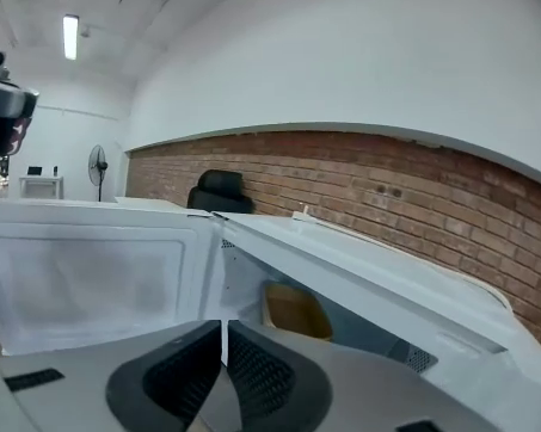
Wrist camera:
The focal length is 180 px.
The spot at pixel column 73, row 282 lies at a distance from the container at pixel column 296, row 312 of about 414 mm.
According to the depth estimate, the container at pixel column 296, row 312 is 375 mm from the camera.
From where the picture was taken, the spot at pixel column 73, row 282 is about 133 mm away.
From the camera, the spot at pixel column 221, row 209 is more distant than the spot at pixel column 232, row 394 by 923 mm.
